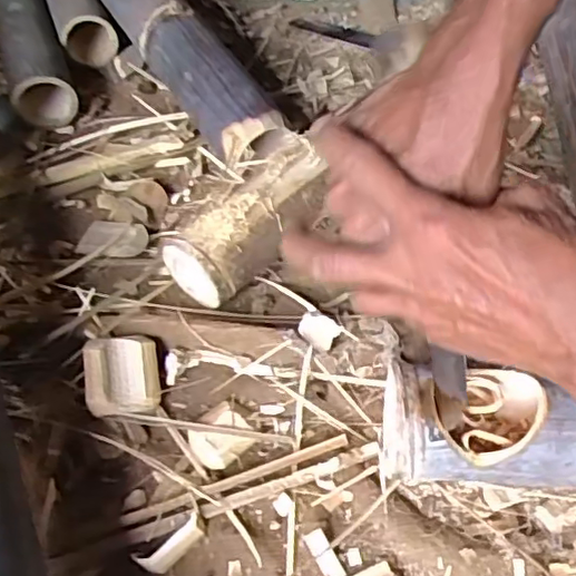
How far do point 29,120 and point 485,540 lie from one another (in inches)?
21.01

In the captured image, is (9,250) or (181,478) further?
(9,250)

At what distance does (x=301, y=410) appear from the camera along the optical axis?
0.458m

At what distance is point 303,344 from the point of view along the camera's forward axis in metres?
0.475

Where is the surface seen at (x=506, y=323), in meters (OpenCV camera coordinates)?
(0.099, 0.016, 0.296)

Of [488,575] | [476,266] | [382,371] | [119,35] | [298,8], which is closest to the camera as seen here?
[476,266]

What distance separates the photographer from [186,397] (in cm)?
47.3

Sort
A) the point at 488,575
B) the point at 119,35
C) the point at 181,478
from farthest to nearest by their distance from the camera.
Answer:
the point at 119,35
the point at 181,478
the point at 488,575

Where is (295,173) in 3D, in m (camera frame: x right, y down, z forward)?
(0.006, -0.089, 0.517)

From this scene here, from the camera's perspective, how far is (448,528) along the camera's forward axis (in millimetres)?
408

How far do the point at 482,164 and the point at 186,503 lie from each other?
0.274m

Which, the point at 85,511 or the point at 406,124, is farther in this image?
the point at 85,511

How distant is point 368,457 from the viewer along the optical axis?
1.436ft

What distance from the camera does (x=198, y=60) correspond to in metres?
0.582

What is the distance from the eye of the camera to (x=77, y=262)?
1.742 feet

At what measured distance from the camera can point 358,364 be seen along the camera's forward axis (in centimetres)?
48.4

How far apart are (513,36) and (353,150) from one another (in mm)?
88

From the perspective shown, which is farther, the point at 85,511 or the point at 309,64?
the point at 309,64

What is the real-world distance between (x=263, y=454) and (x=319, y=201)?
20.1 cm

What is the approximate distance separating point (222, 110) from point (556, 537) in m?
0.413

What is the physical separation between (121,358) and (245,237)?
4.80 inches

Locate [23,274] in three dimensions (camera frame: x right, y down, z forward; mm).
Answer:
(-206, -10, 530)

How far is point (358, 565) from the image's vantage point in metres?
0.403
